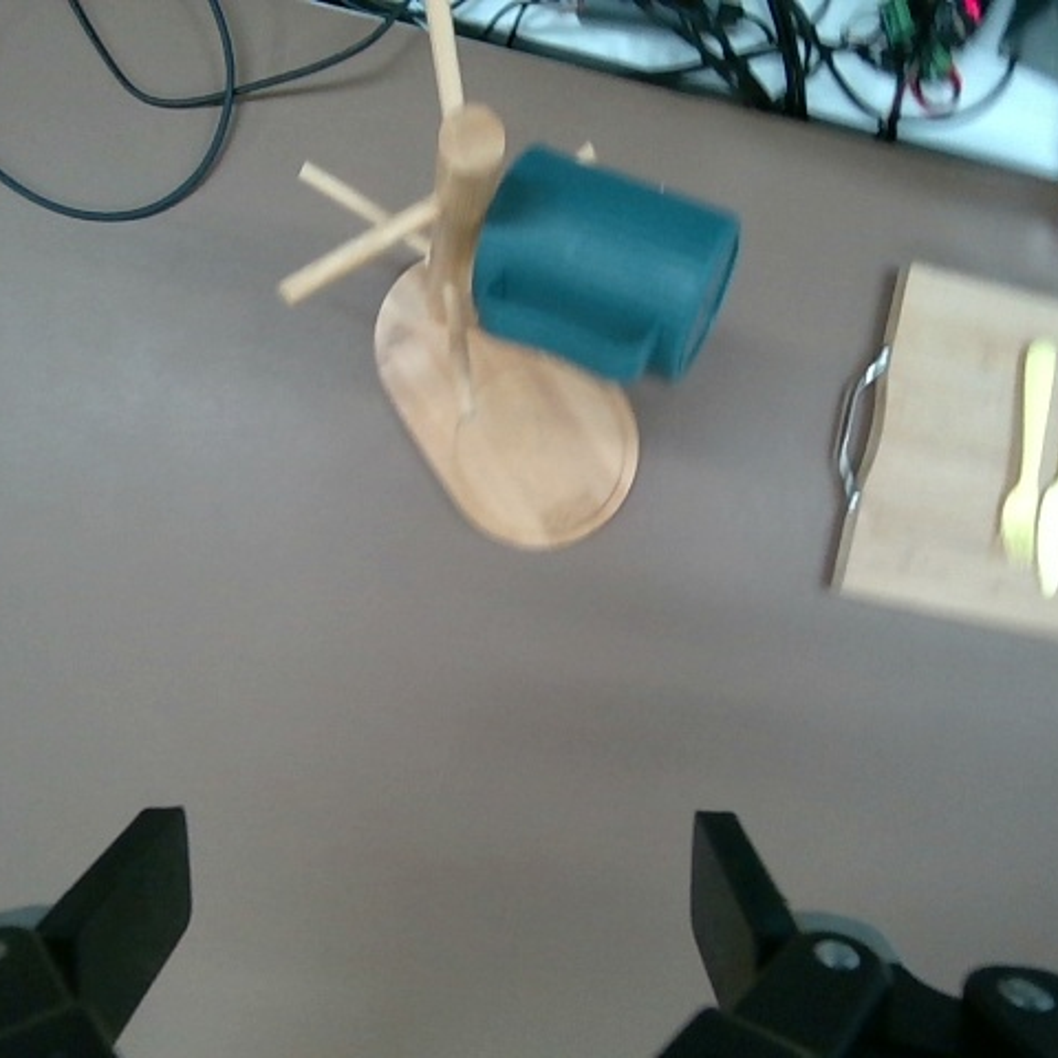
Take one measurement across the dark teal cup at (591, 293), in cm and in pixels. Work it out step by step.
Physical size ≈ 7.4 cm
Endpoints: (569, 357), (631, 180)
Size in the image = sqrt((631 - 569)^2 + (357 - 180)^2) = 188 px
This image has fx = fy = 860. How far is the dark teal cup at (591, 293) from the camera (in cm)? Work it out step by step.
Distance from the camera = focal length * physical size / size in the image = 860 * 7.4 / 188 = 33.9 cm
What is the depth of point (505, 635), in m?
0.606
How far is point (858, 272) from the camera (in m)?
0.617
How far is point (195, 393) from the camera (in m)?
0.576
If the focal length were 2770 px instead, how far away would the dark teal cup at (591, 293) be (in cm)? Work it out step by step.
Distance from the camera = focal length * physical size / size in the image = 2770 * 7.4 / 188 = 109.0 cm
